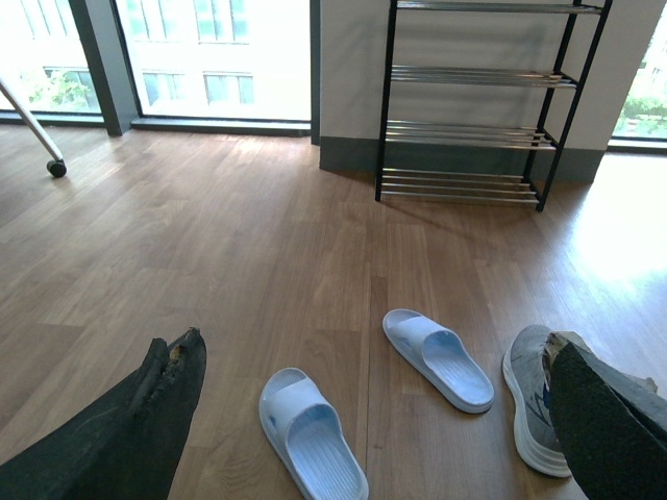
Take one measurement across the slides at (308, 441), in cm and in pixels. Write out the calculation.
True size ≈ 9.4 cm
Edges: (280, 456), (341, 426)
Size in pixels = √((341 − 280)² + (456 − 426)²) = 68 px
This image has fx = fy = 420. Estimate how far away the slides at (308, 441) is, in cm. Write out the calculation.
Distance = focal length × true size / size in pixels = 420 × 9.4 / 68 = 58.1 cm
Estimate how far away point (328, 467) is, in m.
0.55
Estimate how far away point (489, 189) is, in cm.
134.9
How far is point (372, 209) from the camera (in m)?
1.22
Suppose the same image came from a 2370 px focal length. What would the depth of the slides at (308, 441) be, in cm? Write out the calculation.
Distance = focal length × true size / size in pixels = 2370 × 9.4 / 68 = 327.6 cm
